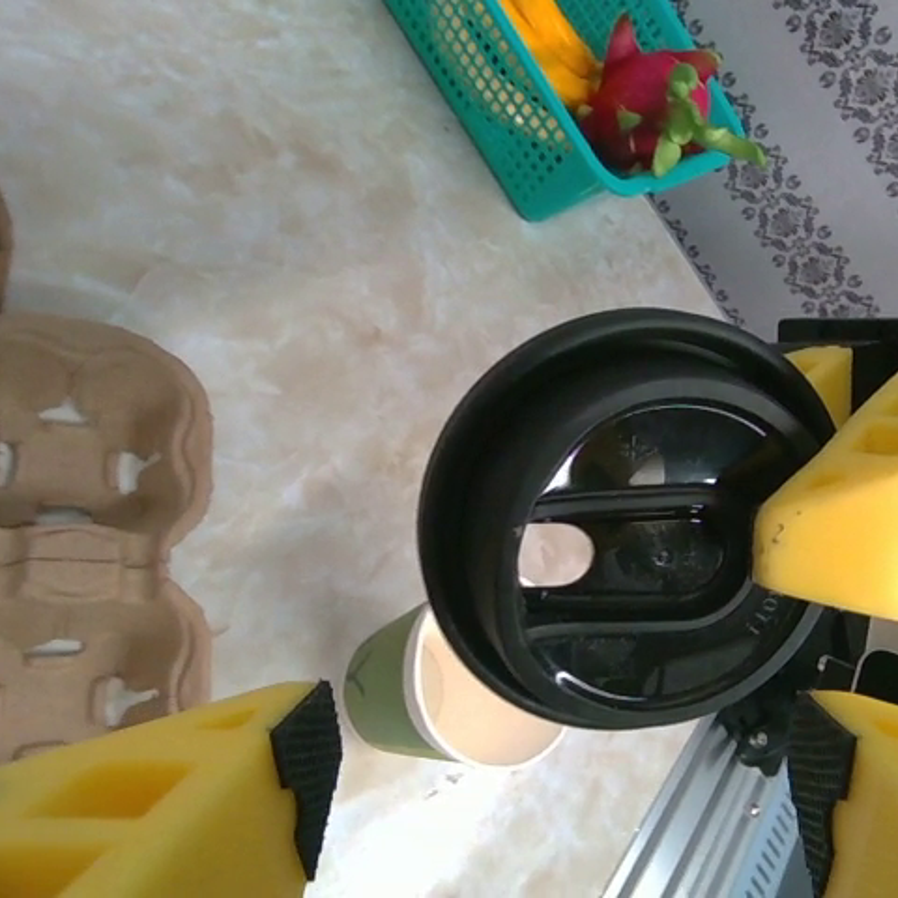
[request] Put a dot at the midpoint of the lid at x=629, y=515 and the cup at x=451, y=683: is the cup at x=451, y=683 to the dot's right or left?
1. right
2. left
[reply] 2
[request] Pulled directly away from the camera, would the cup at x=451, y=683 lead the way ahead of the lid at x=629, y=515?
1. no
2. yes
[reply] 2
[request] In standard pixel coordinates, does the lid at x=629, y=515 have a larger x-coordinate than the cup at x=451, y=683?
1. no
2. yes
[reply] 2
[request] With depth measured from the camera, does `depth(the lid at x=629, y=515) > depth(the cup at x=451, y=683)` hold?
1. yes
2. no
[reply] 2
